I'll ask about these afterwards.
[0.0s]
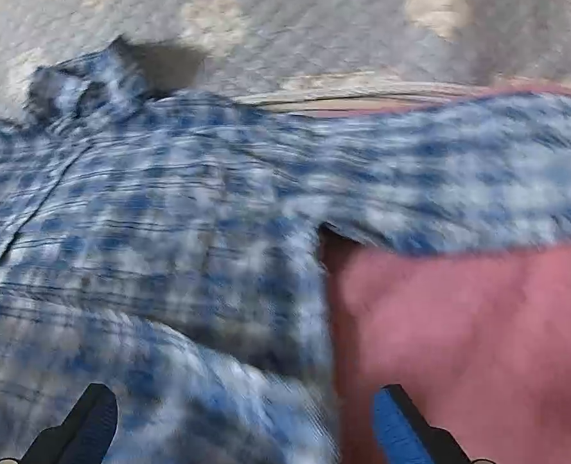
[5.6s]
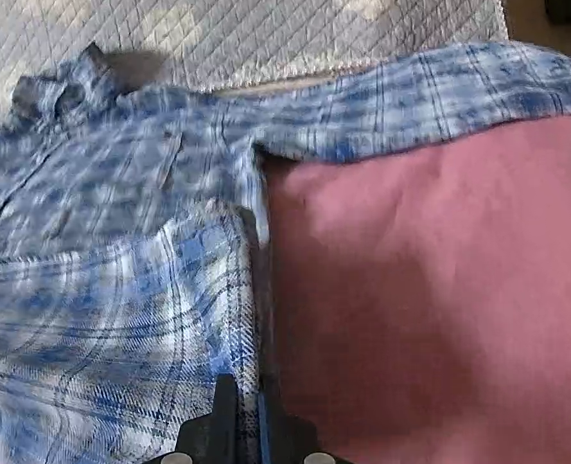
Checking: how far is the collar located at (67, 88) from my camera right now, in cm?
51.3

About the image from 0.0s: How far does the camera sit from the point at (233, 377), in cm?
18.1

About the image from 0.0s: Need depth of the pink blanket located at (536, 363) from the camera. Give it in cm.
17.7

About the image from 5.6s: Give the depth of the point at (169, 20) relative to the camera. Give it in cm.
53.6

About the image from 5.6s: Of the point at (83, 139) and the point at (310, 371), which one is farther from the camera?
point at (83, 139)

